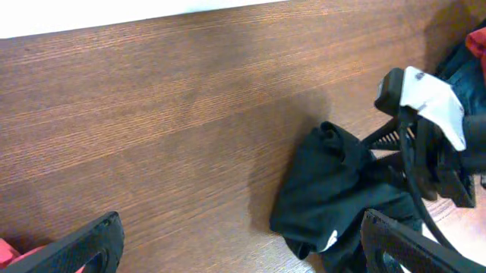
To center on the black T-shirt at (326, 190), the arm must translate right.
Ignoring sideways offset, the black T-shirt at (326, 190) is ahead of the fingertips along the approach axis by 161 mm.
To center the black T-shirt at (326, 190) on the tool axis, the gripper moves 98 mm right and 112 mm down.
